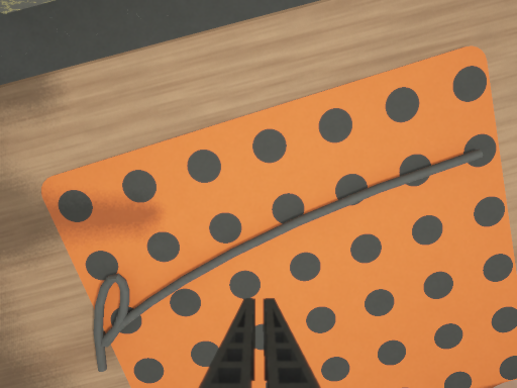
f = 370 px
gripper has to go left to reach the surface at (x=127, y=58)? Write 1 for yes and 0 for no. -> 1
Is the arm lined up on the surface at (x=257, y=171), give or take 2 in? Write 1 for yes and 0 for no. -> 1
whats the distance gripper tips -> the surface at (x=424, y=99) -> Approximately 8 in.
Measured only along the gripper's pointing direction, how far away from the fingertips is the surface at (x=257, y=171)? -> Still 5 in.
